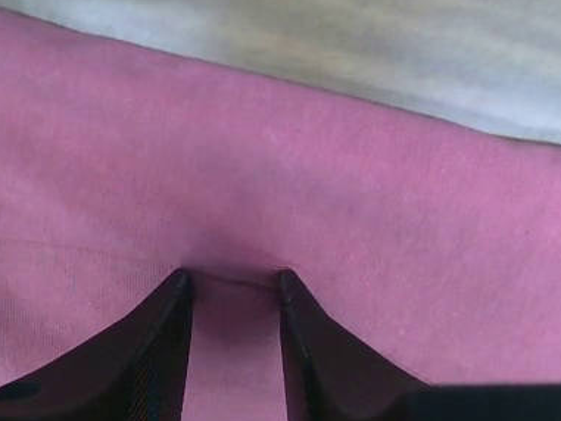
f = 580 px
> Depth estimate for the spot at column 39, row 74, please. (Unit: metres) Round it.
approximately 0.13 metres
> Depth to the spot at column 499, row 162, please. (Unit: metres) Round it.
approximately 0.15 metres
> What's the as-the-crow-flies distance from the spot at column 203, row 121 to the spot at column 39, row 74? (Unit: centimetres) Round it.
approximately 4 centimetres
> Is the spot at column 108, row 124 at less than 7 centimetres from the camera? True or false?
false
